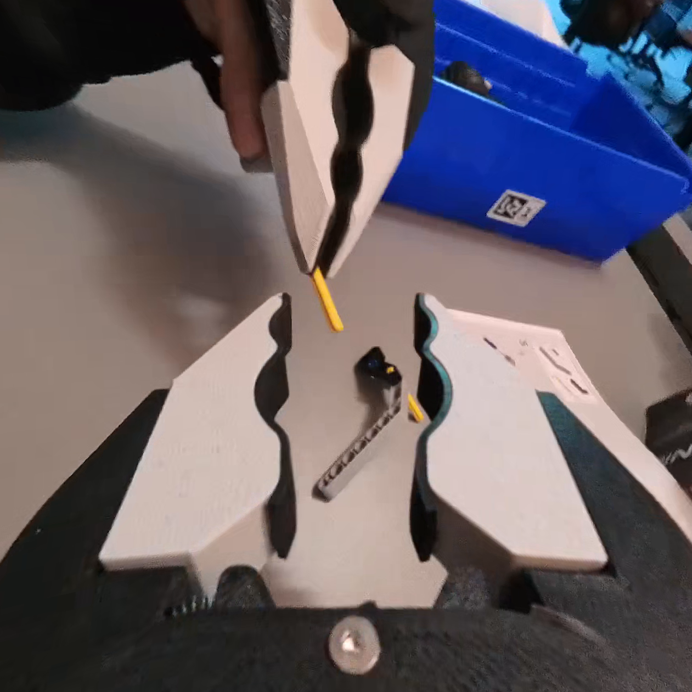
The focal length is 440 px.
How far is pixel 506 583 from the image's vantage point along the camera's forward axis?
6.5 cm

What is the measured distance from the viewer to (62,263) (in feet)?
0.743

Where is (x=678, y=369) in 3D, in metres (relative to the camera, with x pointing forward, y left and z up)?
(0.379, -0.291, -0.020)

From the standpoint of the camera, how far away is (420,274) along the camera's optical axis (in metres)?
0.326

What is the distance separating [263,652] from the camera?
1.96 inches

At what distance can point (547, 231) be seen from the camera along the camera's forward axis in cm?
39.6

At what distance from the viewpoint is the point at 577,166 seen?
13.00 inches

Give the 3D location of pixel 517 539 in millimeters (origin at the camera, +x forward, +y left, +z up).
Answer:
(65, -25, -28)

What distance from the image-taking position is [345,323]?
273 mm

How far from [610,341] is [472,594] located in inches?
14.68

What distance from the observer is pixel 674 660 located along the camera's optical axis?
0.052m

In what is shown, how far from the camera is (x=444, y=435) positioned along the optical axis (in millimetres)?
82

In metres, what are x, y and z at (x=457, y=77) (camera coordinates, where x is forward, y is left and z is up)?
(0.416, -0.109, 0.258)
